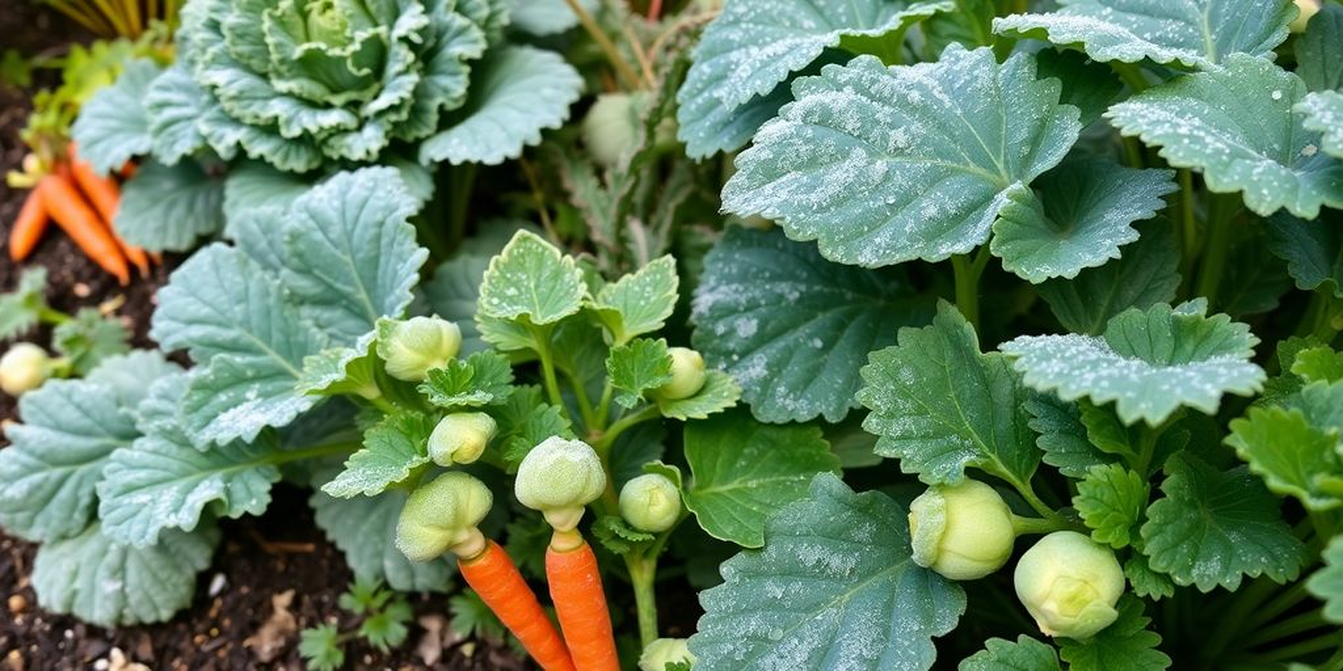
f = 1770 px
> What's the range from the camera to the pale green sprout bud at (1069, 585), in m? Digits only.
0.94
> Report the depth value at the spot at pixel (185, 565). Answer in m. Digits only.
1.25
> Which is closest to the camera between the spot at pixel (7, 119) and the green leaf at (902, 155)?
green leaf at (902, 155)
> how far away is the orange carrot at (81, 224) from the camera in this shot
Answer in m. Digits only.
1.50
> depth from camera for the spot at pixel (765, 277)
Answer in m. Digits only.
1.19
> what is distance of the spot at pixel (618, 232) to the camera
Answer in m. Digits only.
1.32
> Find the distance between the pale green sprout bud at (1069, 585) and the green leaf at (902, 155). Answer in m. Digits only.
0.27
> If I drew a straight line from the orange carrot at (81, 224) to the spot at pixel (765, 277), how long would it be, in m? Digits only.
0.65
